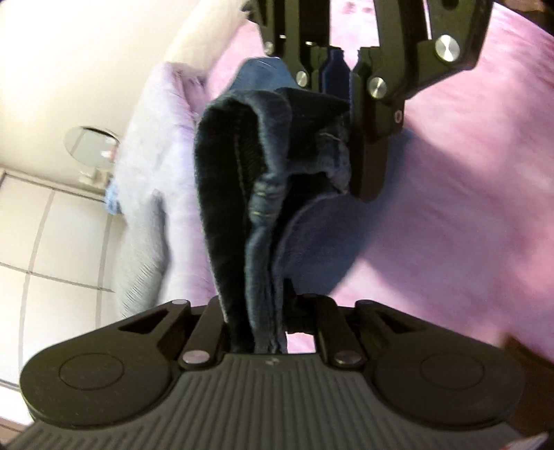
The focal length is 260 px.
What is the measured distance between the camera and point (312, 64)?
0.09m

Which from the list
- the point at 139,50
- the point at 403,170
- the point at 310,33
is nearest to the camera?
the point at 310,33

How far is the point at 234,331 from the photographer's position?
8.0cm

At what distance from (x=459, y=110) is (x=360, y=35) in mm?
266

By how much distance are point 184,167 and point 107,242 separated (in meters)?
1.62

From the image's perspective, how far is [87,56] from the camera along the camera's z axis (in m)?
0.99

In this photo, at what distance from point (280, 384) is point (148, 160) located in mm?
1093

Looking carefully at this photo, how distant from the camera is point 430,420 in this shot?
3.6cm

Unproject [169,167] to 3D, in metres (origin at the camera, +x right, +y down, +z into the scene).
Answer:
(-0.360, -0.210, 0.814)

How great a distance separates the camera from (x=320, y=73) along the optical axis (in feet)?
0.28

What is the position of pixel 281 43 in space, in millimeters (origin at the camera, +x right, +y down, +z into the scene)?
(2, -79, 90)

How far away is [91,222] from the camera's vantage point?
1850mm

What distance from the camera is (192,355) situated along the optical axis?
2.47 inches

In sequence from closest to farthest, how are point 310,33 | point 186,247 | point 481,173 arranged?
point 310,33, point 481,173, point 186,247

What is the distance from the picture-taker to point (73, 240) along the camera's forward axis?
1666mm

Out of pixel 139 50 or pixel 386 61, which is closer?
pixel 386 61

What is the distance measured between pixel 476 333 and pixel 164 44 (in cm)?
164.9

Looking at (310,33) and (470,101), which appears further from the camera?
(470,101)

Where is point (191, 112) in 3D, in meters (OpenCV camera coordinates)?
(-0.340, -0.469, 0.933)

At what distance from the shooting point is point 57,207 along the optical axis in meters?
1.65

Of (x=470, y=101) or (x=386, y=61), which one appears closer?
(x=386, y=61)

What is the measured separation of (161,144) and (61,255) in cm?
153.5

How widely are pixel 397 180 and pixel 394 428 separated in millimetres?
295
